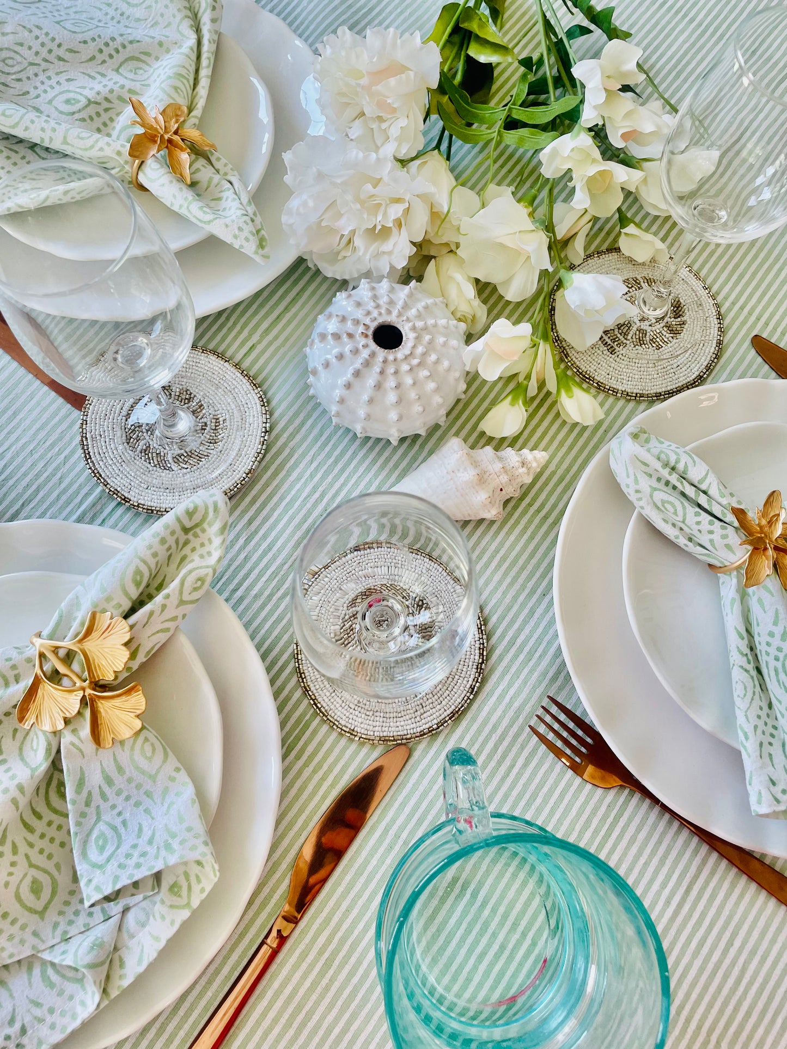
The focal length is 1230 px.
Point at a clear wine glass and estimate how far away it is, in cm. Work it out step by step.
Location: (384, 595)
Endpoints: (376, 698), (395, 492)
Size in the image = sqrt((395 - 376)^2 + (698 - 492)^2) = 207 px
Physical size: about 10.0 cm
Distance = focal length * physical size / size in the image = 1230 * 10.0 / 207 = 59.4 cm
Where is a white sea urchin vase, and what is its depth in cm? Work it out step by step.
Location: (386, 360)
Endpoints: (306, 351), (464, 366)
Size in the image = sqrt((464 - 306)^2 + (366 - 351)^2) = 159 px
Physical size: about 7.9 cm
Distance = focal length * physical size / size in the image = 1230 * 7.9 / 159 = 61.1 cm
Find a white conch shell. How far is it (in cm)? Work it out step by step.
Location: (472, 478)
Endpoints: (391, 489), (543, 465)
Size in the image = sqrt((543 - 391)^2 + (489 - 465)^2) = 154 px
Physical size: about 7.7 cm
Distance = focal length * physical size / size in the image = 1230 * 7.7 / 154 = 61.5 cm
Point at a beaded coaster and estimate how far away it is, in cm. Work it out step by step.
Location: (404, 707)
Endpoints: (372, 541), (404, 741)
Size in the image = sqrt((404 - 372)^2 + (741 - 541)^2) = 203 px
Physical size: about 9.8 cm
Distance = focal length * physical size / size in the image = 1230 * 9.8 / 203 = 59.4 cm
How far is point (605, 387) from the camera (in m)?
0.664
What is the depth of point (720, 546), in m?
0.583
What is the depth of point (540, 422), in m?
0.668
